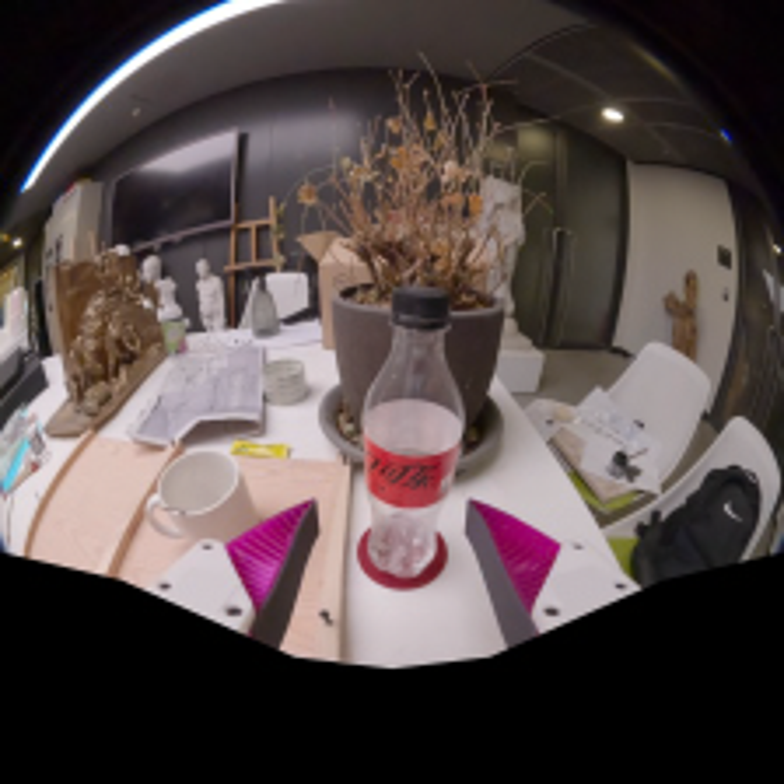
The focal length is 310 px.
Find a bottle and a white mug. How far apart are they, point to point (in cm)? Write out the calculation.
Bottle: at (411, 414), depth ~ 15.8 cm
White mug: at (201, 495), depth ~ 27.0 cm
Difference across the image ~ 24.1 cm
Depth difference = 27.0 - 15.8 = 11.2 cm
Distance = sqrt(difference across the image**2 + depth difference**2) = sqrt(24.1**2 + 11.2**2) = 26.6 cm
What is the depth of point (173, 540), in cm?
24.0
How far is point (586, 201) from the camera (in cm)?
224.6
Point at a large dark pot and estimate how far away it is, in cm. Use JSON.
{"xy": [362, 334], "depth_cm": 31.7}
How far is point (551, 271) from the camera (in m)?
2.618
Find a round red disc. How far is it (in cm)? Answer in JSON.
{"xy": [400, 582], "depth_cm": 24.2}
